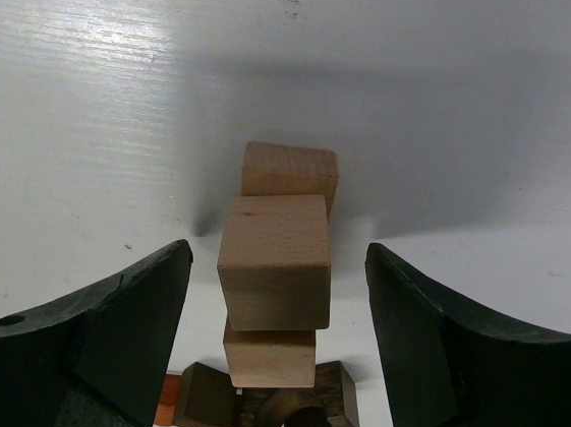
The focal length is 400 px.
farther target (the surface at 342,236, the wood block tower at 273,281):
the surface at 342,236
farther target (the surface at 462,149, the surface at 193,283):
the surface at 193,283
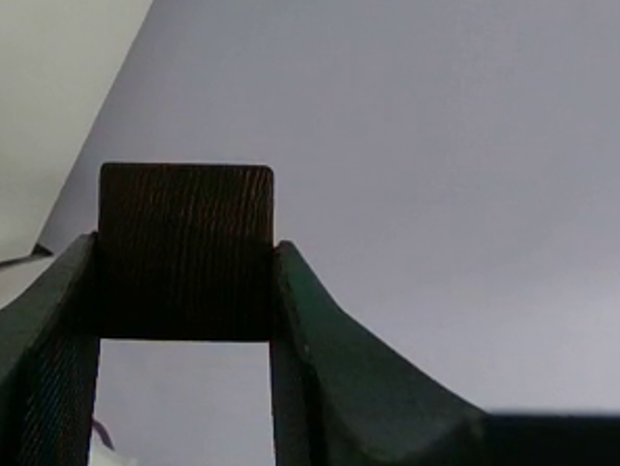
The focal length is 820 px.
farther target (the surface at 34,176, the surface at 40,304):
the surface at 34,176
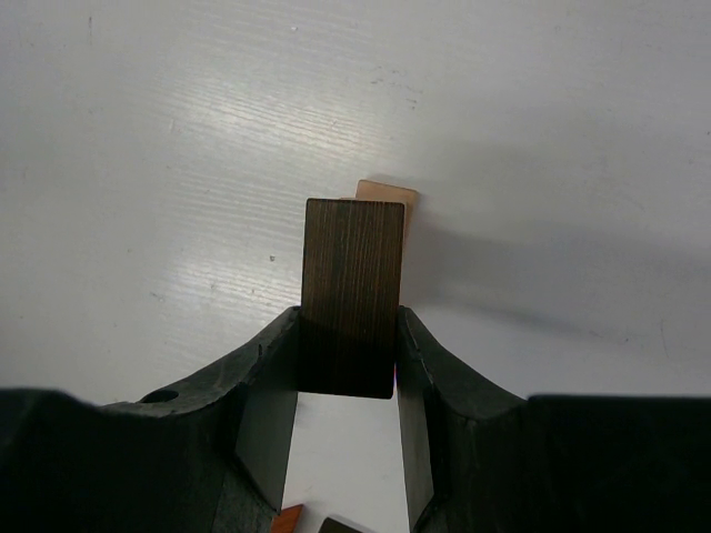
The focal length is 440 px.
farther target (the surface at 3,219, the dark brown block at 353,293):
the surface at 3,219
